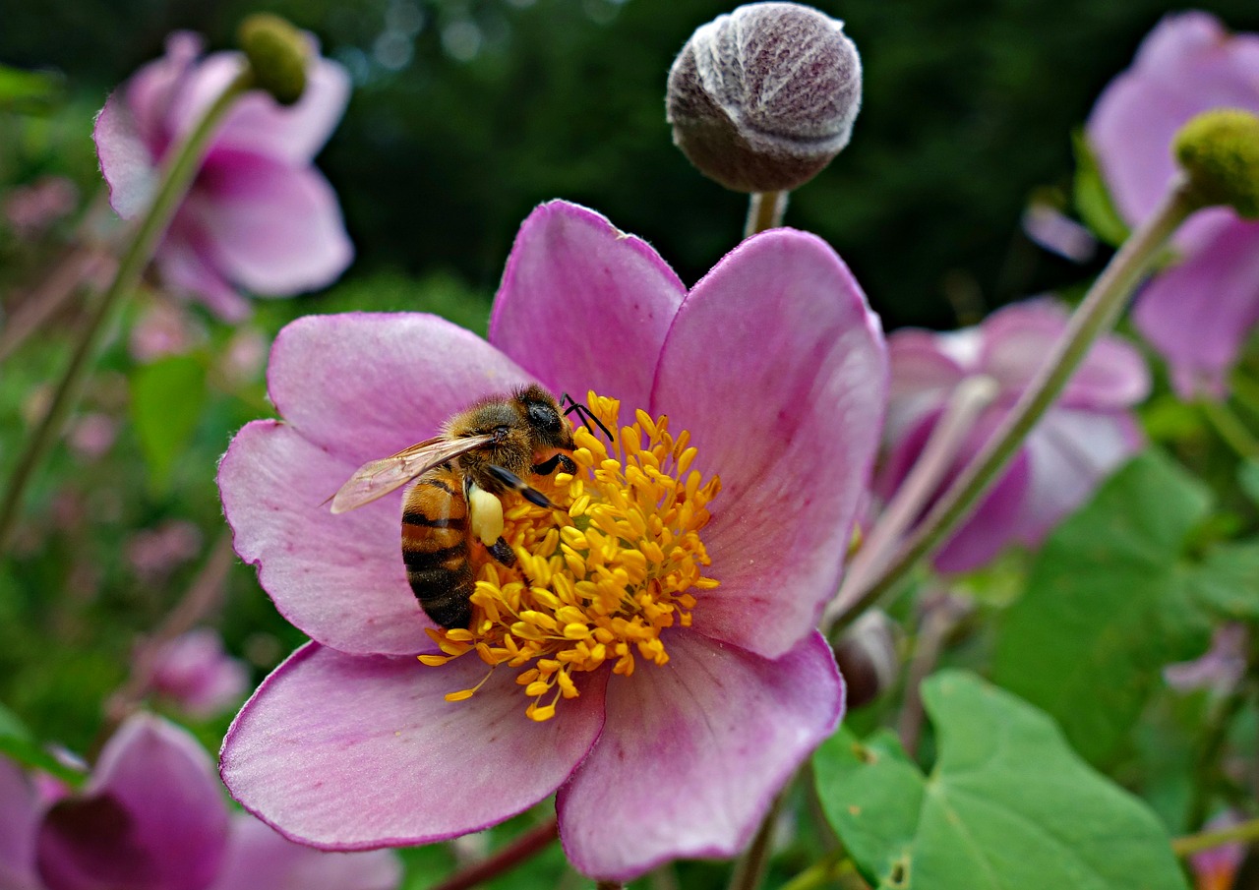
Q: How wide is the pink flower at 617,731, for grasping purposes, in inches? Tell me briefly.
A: Something like 1.8 inches.
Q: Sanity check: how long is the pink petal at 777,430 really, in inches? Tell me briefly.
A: Probably 0.9 inches.
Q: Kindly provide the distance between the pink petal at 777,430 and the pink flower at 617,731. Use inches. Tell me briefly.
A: Roughly 0.8 inches.
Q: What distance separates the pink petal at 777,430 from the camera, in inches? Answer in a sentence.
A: The pink petal at 777,430 sits about 3.4 inches away.
